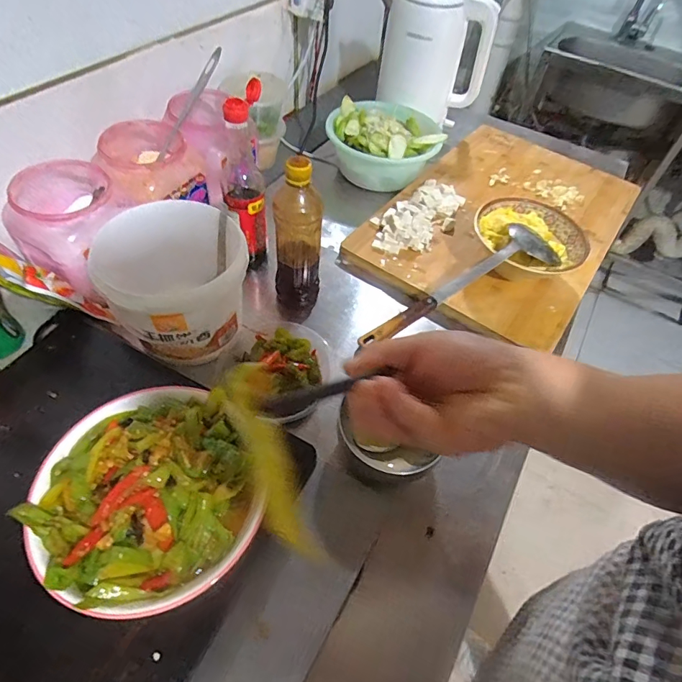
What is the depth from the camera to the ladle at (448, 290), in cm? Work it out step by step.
Edges: (357, 339), (556, 253)
Actual span across the line of sight ≈ 31.0 cm
Span in pixels = √((556 - 357)² + (339 - 253)²) = 217 px
Focal length ≈ 440 px
Distance from the camera = focal length · actual span / span in pixels = 440 · 31.0 / 217 = 62.9 cm
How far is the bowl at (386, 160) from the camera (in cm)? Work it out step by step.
Edges: (327, 136), (447, 136)
Actual span across the line of sight ≈ 23.2 cm
Span in pixels = 447 - 327 = 120 px
Distance from the camera = focal length · actual span / span in pixels = 440 · 23.2 / 120 = 85.1 cm
